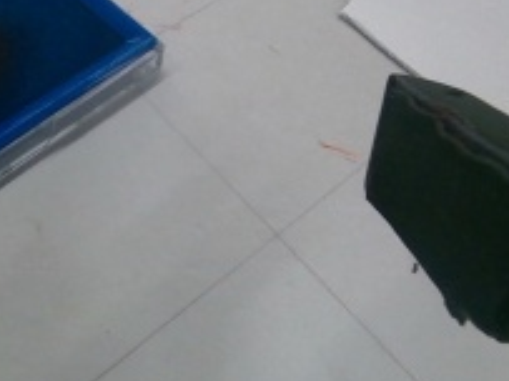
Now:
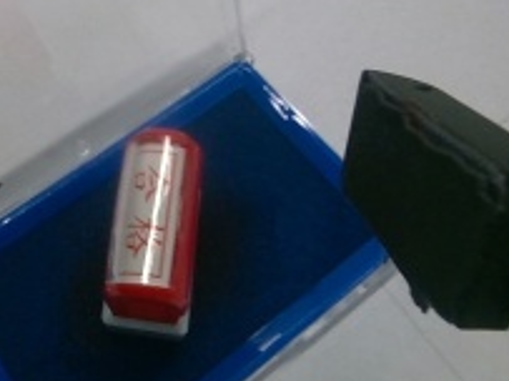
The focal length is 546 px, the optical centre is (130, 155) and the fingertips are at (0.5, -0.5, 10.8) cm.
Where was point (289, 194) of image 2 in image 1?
[57, 21]
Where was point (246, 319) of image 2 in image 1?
[7, 107]
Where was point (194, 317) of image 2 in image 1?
out of view
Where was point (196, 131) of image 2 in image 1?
out of view
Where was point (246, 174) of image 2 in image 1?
[22, 10]
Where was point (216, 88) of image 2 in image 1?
out of view
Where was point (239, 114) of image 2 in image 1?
out of view
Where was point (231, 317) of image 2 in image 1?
out of view
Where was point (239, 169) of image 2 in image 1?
[16, 7]
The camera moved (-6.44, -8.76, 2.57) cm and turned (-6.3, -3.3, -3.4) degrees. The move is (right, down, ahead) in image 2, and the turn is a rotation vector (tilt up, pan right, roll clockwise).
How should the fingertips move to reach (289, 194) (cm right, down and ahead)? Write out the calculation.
In image 1: (57, 21)
Lens distortion: small
Without the rotation = (57, 21) rotated by (6.3, 3.3, 3.4) degrees = (97, -47)
Shift in y = -47 - 194 = -241 px
Pixels from centre = -47 - 155 = -202 px
Depth = (focal length * move down - pixels from centre * move ahead) / shift = (546 * (-8.76) - (-202) * 2.57) / (-241) = (-4782.96 - (-519.14)) / (-241) = -4263.82 / (-241) = 17.7 cm
Right of the camera = (x - centre x) * depth / focal length = (289 - 130) * 17.7 / 546 = 5.2 cm
Down from the camera = (y - centre y) * depth / focal length = (194 - 155) * 17.7 / 546 = 1.3 cm
Offset = (right, down, depth) - fingertips = (5.2, 1.3, 17.7) - (0.5, -0.5, 10.8) = (4.7, 1.8, 6.9) cm
Would the fingertips close on that exact spot? no
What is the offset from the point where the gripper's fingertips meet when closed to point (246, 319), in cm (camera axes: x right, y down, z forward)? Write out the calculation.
In image 1: (7, 107)
Lens distortion: small
Without the rotation = (7, 107) rotated by (6.3, 3.3, 3.4) degrees = (43, 40)
Shift in y = 40 - 319 = -279 px
Pixels from centre = 40 - 155 = -115 px
Depth = (focal length * move down - pixels from centre * move ahead) / shift = (546 * (-8.76) - (-115) * 2.57) / (-279) = (-4782.96 - (-295.55)) / (-279) = -4487.41 / (-279) = 16.1 cm
Right of the camera = (x - centre x) * depth / focal length = (246 - 130) * 16.1 / 546 = 3.4 cm
Down from the camera = (y - centre y) * depth / focal length = (319 - 155) * 16.1 / 546 = 4.8 cm
Offset = (right, down, depth) - fingertips = (3.4, 4.8, 16.1) - (0.5, -0.5, 10.8) = (2.9, 5.3, 5.3) cm
Would the fingertips close on that exact spot? no
